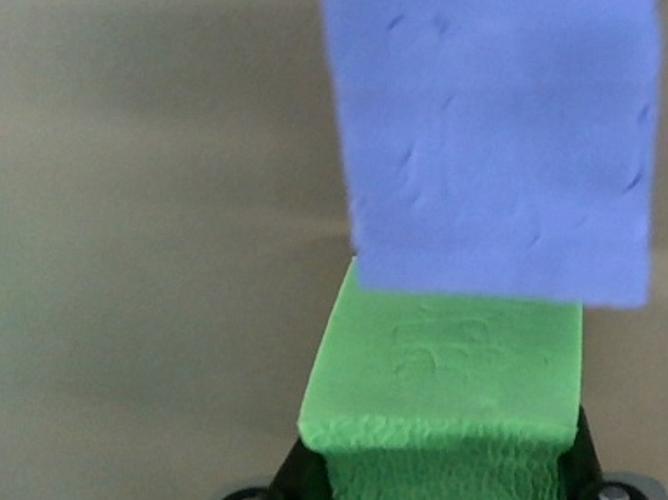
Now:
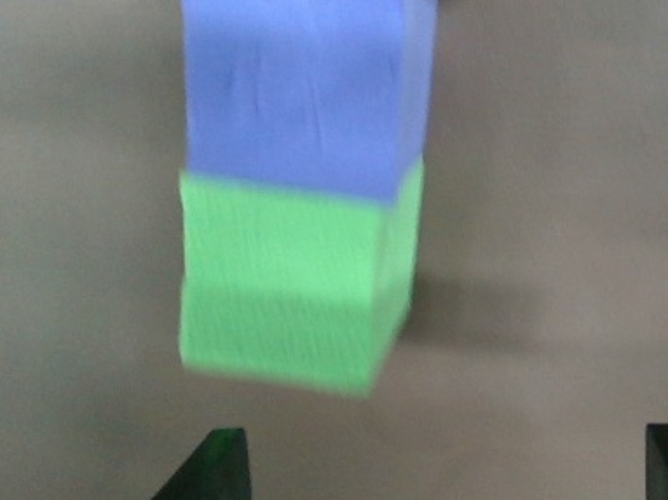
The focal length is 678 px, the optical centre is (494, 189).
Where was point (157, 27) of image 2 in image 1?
[312, 20]
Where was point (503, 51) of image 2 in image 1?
out of view
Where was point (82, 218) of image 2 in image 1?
[239, 265]
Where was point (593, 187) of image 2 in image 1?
out of view
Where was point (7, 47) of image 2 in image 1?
[133, 67]
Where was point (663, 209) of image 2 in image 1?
out of view
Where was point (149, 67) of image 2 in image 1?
[304, 74]
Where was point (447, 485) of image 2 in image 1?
out of view
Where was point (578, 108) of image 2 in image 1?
out of view
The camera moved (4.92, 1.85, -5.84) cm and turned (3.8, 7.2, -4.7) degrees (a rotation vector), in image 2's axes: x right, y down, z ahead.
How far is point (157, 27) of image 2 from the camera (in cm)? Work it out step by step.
Match in image 1: (312, 20)
Lens distortion: small
Without the rotation = (312, 20) rotated by (-3.8, -7.2, 4.7) degrees = (234, 43)
Disparity in x = 234 - 157 = 77 px
Pixels from centre = 234 - 494 = -260 px
Depth = (focal length * move right - pixels from centre * move ahead) / disparity = (678 * 4.92 - (-260) * (-5.84)) / 77 = (3335.76 - 1518.4) / 77 = 1817.36 / 77 = 23.6 cm
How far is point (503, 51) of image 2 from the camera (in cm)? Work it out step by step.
Match in image 1: out of view, so can't triangulate
Depth by eye ~ 22.5 cm
